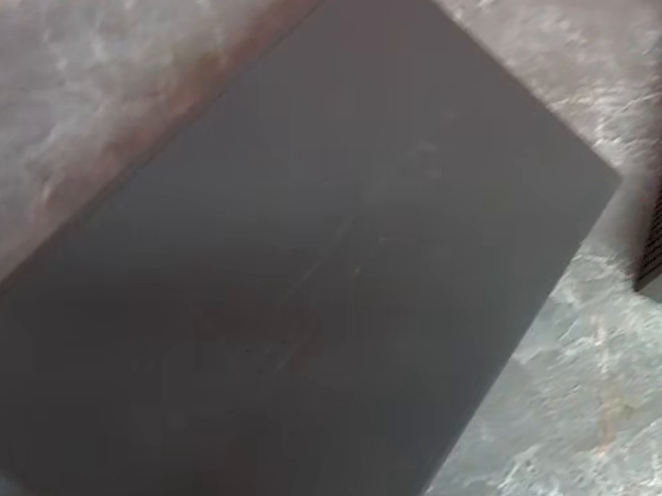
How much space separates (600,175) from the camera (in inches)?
8.04

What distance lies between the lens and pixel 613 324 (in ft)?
0.71

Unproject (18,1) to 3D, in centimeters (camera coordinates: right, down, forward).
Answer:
(-7.9, -6.2, 22.5)

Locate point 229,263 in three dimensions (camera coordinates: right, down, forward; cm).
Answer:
(-2.2, 0.4, 18.1)

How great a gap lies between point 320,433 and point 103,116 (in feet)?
0.34

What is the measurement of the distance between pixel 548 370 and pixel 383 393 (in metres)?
0.07

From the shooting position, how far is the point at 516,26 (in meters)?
0.25

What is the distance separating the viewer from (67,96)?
0.22 meters

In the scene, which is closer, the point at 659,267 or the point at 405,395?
the point at 405,395

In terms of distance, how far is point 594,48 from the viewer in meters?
0.25

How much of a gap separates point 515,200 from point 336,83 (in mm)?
59

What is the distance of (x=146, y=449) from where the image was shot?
0.547ft

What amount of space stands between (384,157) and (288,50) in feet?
0.12

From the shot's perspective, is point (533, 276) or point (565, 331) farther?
point (565, 331)

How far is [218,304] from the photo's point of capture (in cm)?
17.8

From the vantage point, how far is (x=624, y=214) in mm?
231

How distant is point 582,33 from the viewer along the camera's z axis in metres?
0.25

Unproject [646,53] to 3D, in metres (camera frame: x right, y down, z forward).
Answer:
(0.125, -0.074, 0.254)

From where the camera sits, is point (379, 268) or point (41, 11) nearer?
point (379, 268)

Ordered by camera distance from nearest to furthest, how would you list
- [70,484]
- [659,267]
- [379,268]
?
[70,484], [379,268], [659,267]

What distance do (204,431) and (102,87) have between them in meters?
0.10

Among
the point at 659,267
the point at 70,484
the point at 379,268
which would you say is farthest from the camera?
the point at 659,267
